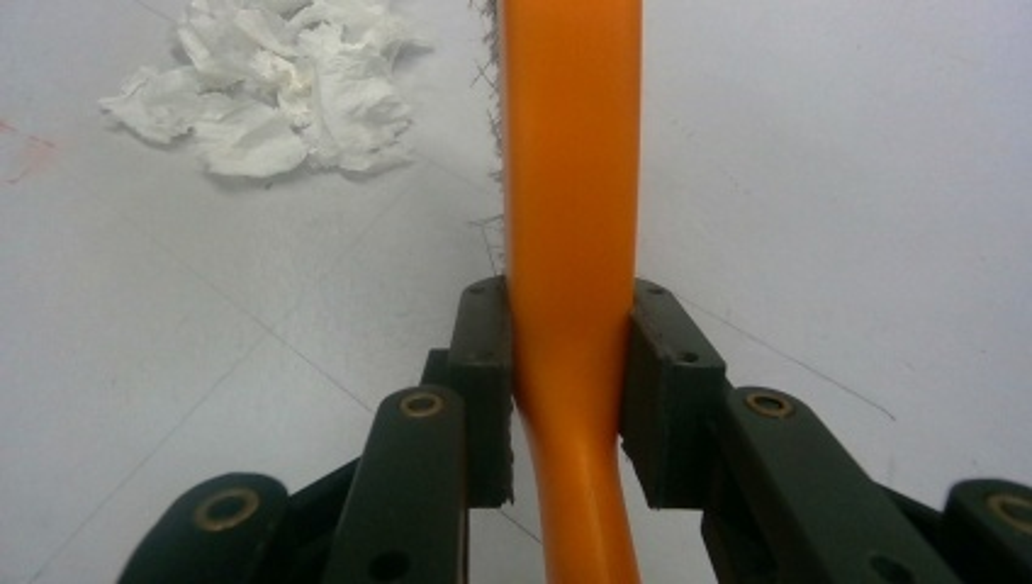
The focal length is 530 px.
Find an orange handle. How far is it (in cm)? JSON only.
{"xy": [570, 40], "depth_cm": 7.9}
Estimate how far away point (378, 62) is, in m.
0.249
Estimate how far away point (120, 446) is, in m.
0.172
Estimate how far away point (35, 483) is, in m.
0.168
